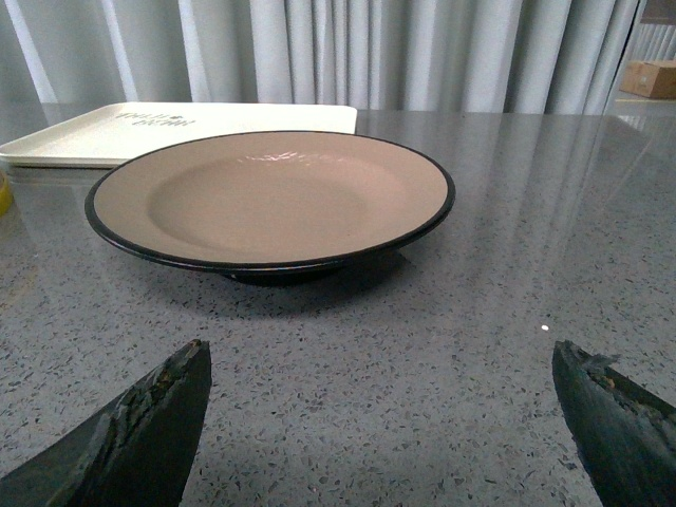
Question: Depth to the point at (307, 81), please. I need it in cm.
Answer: 66.6 cm.

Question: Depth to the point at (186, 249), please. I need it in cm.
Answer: 20.3 cm.

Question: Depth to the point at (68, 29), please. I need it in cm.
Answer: 68.5 cm.

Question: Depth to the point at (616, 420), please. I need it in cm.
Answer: 7.9 cm.

